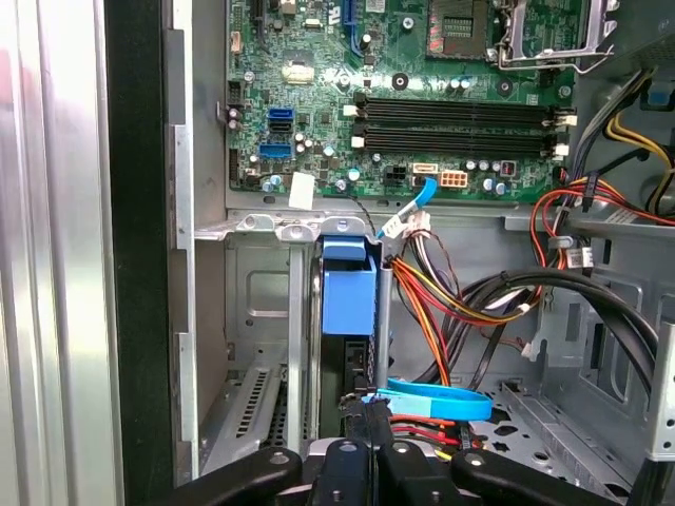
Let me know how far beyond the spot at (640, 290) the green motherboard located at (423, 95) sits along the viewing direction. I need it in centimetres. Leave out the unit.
6.5
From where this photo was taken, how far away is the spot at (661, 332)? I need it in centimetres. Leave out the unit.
17.4
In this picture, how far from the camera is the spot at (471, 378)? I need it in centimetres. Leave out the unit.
33.5
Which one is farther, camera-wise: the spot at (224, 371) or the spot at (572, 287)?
spot at (224, 371)
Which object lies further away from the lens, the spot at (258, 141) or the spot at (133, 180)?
spot at (258, 141)
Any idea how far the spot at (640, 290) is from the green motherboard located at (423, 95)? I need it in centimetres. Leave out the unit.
18.3
